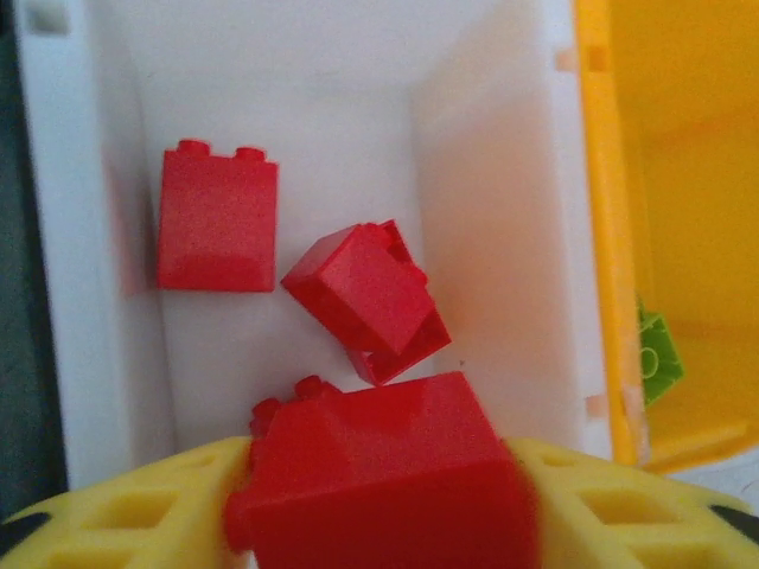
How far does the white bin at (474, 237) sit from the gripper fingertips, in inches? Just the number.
3.4
